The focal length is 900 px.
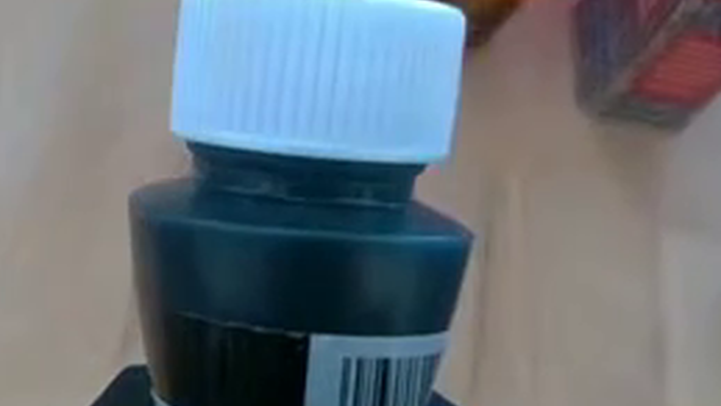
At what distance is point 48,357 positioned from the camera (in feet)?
0.91

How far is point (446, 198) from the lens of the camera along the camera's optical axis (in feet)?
1.16

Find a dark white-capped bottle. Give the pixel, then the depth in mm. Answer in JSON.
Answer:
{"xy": [302, 257], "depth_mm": 74}

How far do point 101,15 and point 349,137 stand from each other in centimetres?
30.1

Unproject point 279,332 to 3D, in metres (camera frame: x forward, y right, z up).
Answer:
(0.075, -0.007, -0.011)

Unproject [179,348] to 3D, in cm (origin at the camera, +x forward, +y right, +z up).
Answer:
(7.8, -1.6, -1.3)

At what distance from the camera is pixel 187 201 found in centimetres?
7.9

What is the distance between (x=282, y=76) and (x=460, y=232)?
0.070 ft

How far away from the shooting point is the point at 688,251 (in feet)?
1.23

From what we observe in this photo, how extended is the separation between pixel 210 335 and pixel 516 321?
27.0 centimetres

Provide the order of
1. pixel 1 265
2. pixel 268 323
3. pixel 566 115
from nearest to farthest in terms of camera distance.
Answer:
1. pixel 268 323
2. pixel 1 265
3. pixel 566 115

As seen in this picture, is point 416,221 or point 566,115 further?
point 566,115

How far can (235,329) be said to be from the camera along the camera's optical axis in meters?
0.07

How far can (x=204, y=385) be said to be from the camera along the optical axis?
3.01 inches

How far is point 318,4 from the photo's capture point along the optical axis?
3.02 inches

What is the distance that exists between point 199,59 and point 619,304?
29.7 cm

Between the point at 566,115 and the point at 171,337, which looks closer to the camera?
the point at 171,337

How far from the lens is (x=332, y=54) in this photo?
0.252 ft
